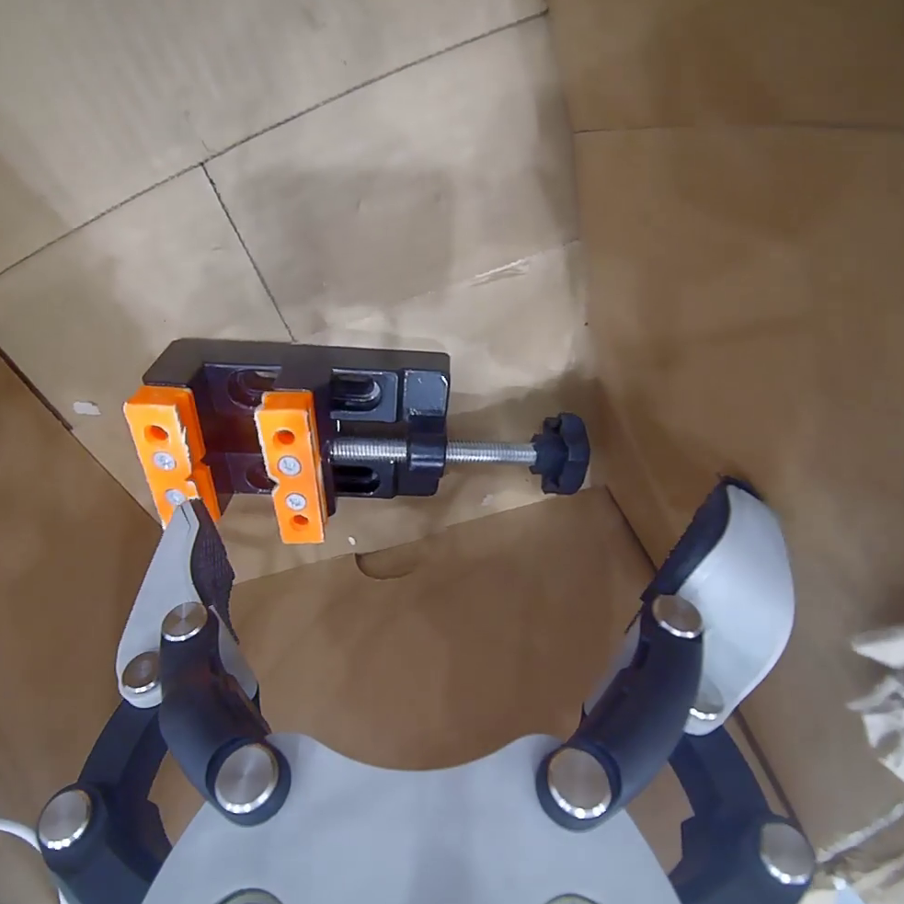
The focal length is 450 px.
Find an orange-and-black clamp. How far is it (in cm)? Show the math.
Pixel: (309, 427)
Edge pixels: (132, 433), (588, 461)
Apparent span = √((588 − 132)² + (461 − 433)²) = 457 px
Real span ≈ 15.7 cm
Depth = focal length × real span ÷ apparent span = 450 × 15.7 ÷ 457 = 15.5 cm
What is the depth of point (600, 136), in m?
0.111
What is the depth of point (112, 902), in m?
0.058
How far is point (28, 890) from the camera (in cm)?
12.9
